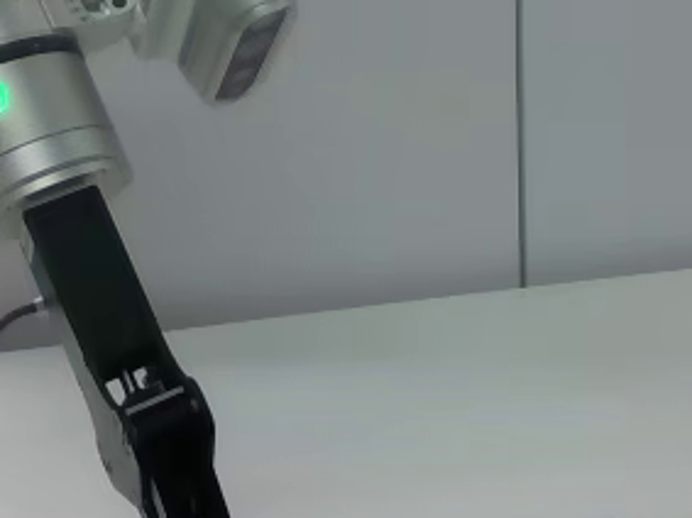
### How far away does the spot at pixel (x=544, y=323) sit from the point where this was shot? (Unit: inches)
31.1 inches

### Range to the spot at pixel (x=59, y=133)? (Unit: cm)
44.7 centimetres

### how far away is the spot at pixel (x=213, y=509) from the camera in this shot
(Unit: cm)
46.6 centimetres

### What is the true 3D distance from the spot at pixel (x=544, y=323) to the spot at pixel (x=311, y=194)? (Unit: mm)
146 millimetres

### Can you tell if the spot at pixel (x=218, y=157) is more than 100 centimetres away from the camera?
No

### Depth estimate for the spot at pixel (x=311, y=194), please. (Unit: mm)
823 millimetres

